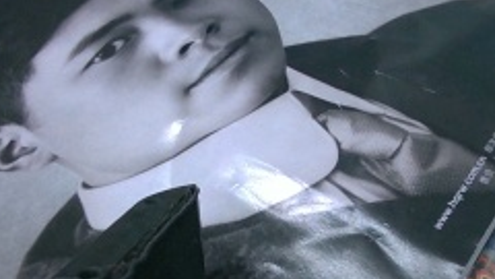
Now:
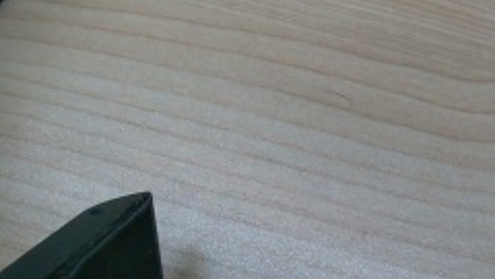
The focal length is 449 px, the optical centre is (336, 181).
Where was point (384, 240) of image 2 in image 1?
out of view
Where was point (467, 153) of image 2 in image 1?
out of view
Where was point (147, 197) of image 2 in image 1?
on the gripper
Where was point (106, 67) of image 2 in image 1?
out of view
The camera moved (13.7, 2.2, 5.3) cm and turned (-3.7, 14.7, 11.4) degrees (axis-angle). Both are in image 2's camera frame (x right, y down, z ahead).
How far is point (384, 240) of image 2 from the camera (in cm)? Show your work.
In image 1: out of view, so can't triangulate
Depth ≈ 10.1 cm
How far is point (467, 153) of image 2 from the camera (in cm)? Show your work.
In image 1: out of view, so can't triangulate
Depth ≈ 11.1 cm
